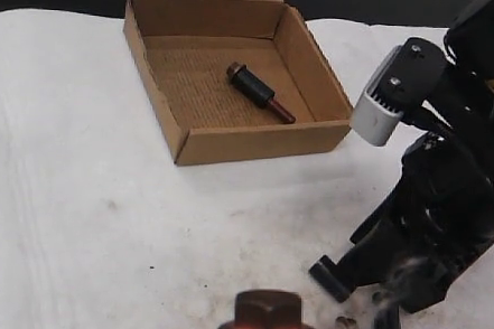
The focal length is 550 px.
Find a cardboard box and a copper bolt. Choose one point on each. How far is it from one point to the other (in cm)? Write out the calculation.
Cardboard box: at (231, 148), depth ≈ 42.6 cm
Copper bolt: at (266, 313), depth ≈ 10.6 cm
Gap in the image plane ≈ 7.9 cm
Depth gap = 42.6 - 10.6 = 32.0 cm
Straight-line distance = √(gap in the image plane² + depth gap²) = √(7.9² + 32.0²) = 33.0 cm
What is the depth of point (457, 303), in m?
0.445
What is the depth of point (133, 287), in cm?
35.6
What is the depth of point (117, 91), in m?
0.444
